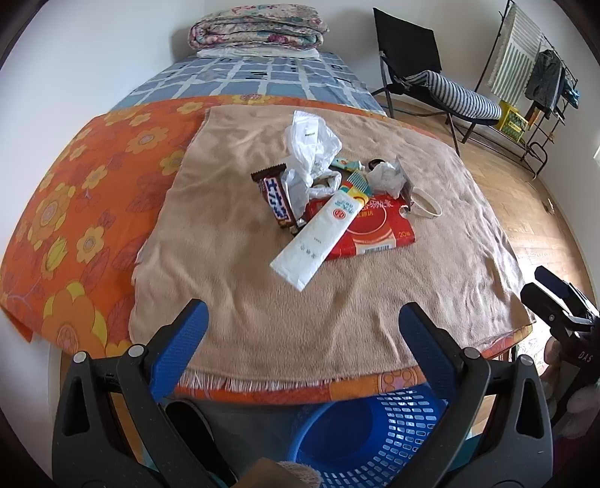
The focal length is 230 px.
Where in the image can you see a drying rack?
[492, 52]

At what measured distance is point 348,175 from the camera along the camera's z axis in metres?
0.355

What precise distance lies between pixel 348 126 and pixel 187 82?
650 millimetres

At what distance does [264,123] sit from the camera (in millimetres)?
407

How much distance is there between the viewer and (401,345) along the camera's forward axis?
0.223m

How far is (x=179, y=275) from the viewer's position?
0.741 ft

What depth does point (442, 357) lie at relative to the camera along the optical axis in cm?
6.7

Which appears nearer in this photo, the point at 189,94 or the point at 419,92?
the point at 189,94

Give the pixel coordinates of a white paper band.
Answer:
[425,202]

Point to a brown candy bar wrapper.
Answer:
[277,198]

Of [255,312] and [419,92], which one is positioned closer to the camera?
[255,312]

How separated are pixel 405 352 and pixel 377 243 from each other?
13.6 centimetres

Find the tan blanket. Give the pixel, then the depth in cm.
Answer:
(244, 285), 23.4 cm

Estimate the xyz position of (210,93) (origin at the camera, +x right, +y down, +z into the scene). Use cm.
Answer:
(-28.2, -45.0, 58.0)

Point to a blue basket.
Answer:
(359, 435)

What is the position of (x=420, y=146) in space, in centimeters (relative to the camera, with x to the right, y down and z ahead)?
(29.1, -22.1, 47.8)

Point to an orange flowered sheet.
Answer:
[75,195]

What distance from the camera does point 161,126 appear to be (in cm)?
41.1

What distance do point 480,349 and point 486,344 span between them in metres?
0.018

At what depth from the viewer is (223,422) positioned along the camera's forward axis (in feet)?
1.205

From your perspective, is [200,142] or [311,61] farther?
[311,61]

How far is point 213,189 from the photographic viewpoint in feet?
0.985

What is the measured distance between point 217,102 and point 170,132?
0.532 feet
